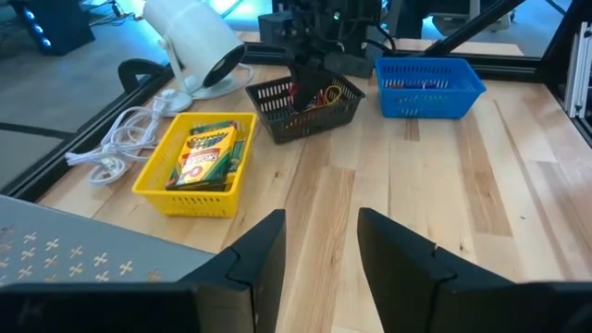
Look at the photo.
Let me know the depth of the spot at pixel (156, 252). The camera is 0.150 m from the spot at pixel (156, 252).
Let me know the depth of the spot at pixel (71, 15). The camera is 2.852 m from the spot at pixel (71, 15).
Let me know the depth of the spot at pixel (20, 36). The camera is 2.881 m from the spot at pixel (20, 36).
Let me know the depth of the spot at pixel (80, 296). The camera is 0.034 m from the spot at pixel (80, 296).
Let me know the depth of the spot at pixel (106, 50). The camera is 2.919 m from the spot at pixel (106, 50).
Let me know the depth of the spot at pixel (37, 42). The camera is 2.761 m from the spot at pixel (37, 42).
